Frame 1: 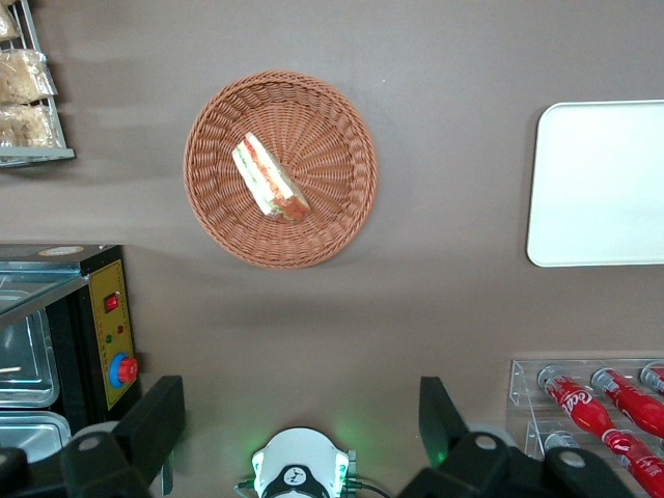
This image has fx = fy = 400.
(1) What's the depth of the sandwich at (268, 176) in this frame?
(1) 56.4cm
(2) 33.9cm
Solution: (1) 56.4cm
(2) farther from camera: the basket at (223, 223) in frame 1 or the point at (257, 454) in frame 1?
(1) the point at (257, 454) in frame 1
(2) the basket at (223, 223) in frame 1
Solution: (1) the point at (257, 454) in frame 1
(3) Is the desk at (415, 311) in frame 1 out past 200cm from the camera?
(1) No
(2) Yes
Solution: (1) No
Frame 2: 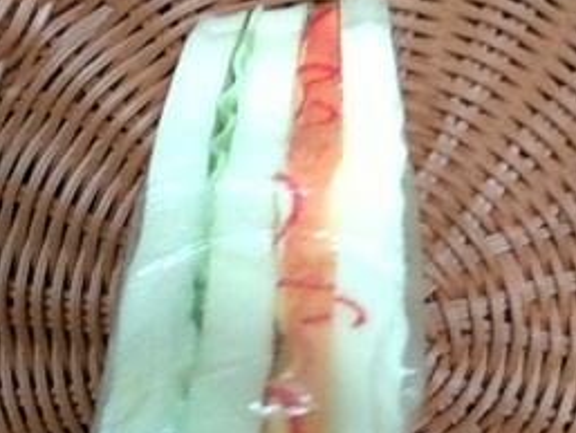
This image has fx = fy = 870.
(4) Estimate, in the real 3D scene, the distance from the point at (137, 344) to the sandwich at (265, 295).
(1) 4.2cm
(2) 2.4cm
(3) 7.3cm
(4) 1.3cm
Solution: (2) 2.4cm
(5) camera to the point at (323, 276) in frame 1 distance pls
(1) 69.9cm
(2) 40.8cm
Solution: (1) 69.9cm
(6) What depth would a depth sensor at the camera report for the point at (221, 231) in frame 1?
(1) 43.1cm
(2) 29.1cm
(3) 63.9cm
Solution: (3) 63.9cm
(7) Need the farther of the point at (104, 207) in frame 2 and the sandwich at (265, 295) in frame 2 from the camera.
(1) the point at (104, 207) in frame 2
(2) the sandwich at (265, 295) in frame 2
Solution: (1) the point at (104, 207) in frame 2
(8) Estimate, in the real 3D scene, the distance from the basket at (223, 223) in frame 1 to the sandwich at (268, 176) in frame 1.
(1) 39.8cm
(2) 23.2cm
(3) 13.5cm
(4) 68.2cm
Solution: (3) 13.5cm
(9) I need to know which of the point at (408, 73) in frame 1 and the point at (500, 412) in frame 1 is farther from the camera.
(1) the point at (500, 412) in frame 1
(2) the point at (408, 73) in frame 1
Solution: (1) the point at (500, 412) in frame 1
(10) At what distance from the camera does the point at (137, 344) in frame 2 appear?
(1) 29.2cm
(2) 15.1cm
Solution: (2) 15.1cm
